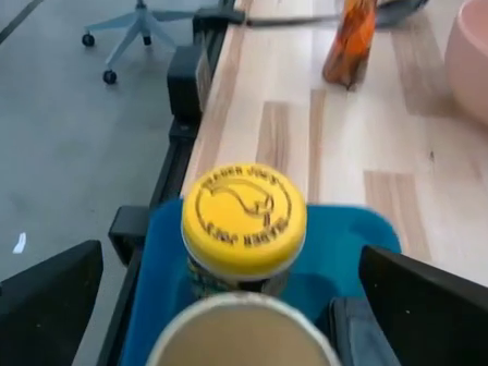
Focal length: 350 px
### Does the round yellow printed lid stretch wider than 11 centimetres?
no

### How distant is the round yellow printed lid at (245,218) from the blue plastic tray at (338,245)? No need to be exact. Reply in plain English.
I get 9 centimetres.

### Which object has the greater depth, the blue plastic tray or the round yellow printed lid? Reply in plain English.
The blue plastic tray is the farther one.

